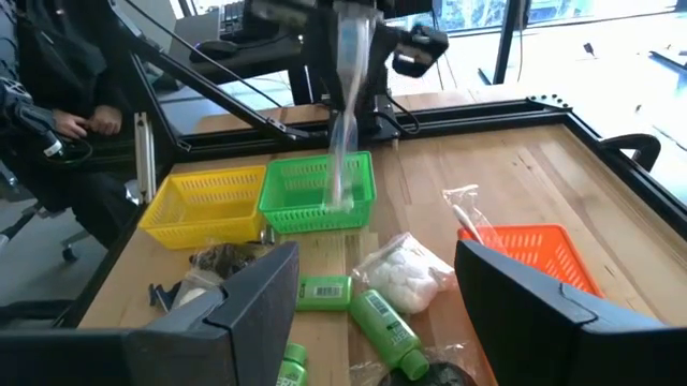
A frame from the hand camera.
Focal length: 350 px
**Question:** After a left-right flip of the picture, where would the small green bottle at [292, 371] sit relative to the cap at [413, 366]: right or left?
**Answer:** Right

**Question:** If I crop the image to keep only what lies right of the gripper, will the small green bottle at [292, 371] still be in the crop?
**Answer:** No

